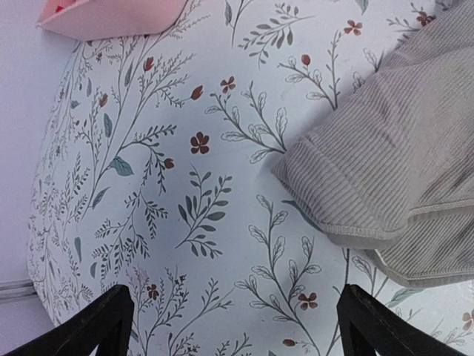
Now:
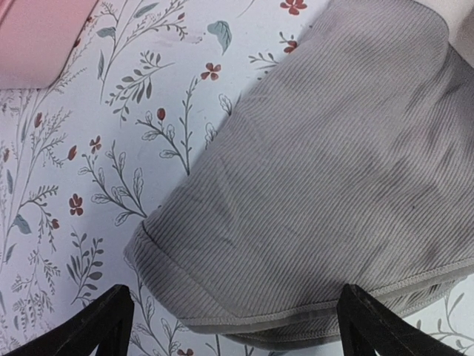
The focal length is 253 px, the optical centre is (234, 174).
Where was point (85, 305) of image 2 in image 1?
[195, 247]
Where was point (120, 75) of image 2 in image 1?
[254, 22]
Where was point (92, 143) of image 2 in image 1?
[223, 83]
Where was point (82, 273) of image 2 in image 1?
[198, 213]
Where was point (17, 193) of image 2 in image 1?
[117, 136]
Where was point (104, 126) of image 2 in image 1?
[238, 68]
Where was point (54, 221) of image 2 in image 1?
[167, 161]
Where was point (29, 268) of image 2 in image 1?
[124, 212]
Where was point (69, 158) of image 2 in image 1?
[193, 98]
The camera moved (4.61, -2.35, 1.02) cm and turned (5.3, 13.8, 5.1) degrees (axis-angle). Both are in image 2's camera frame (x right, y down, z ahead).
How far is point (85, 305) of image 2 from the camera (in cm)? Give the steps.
Same point in image 1: (195, 247)
Lens distortion: too large to triangulate
Depth ~ 14.4 cm
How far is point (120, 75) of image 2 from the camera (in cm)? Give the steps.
Same point in image 1: (254, 22)
Lens distortion: too large to triangulate
Depth ~ 15.8 cm
